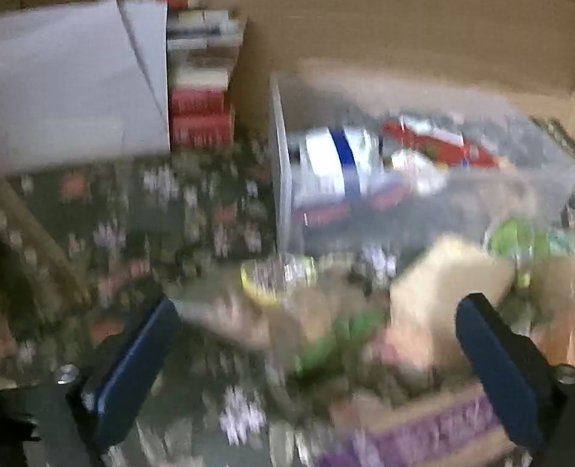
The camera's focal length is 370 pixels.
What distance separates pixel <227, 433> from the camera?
About 15.4 centimeters.
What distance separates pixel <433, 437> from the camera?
About 13.3 centimeters.
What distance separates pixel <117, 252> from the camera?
About 24.4 centimeters.
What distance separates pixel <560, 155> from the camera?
About 25.5 centimeters.
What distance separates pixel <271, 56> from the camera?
About 37.9 centimeters.
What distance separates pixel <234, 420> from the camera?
About 15.9 centimeters.
